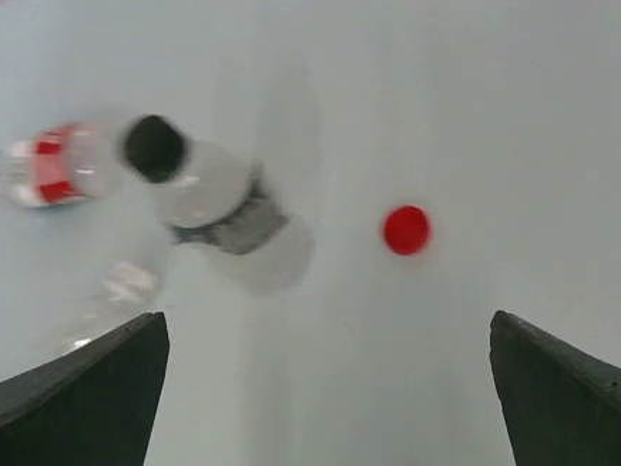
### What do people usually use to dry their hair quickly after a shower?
A hair dryer

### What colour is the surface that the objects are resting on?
The surface is a pale grey.

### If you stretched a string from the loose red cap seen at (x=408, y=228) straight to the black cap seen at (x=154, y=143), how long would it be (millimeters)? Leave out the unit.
169

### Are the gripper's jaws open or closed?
They are open.

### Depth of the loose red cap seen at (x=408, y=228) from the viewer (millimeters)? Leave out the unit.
360

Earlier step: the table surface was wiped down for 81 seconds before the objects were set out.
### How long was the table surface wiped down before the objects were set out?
81 seconds

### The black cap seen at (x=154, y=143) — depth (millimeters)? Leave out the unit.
268

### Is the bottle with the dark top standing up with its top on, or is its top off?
It is standing upright with its top on.

